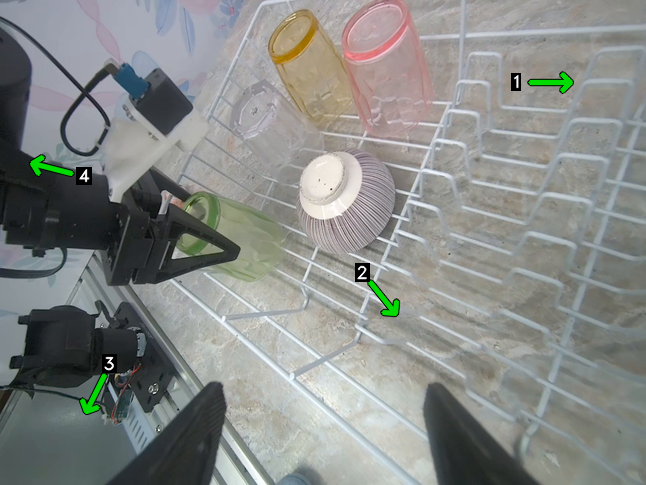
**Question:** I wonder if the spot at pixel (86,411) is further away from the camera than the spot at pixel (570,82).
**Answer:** Yes

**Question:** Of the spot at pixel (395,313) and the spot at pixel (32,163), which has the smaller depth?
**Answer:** The spot at pixel (32,163), by the look of it.

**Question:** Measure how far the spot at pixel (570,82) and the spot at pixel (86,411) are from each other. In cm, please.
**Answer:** I get 80.0 centimeters.

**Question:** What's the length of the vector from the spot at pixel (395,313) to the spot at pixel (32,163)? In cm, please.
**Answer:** ~30.3 centimeters

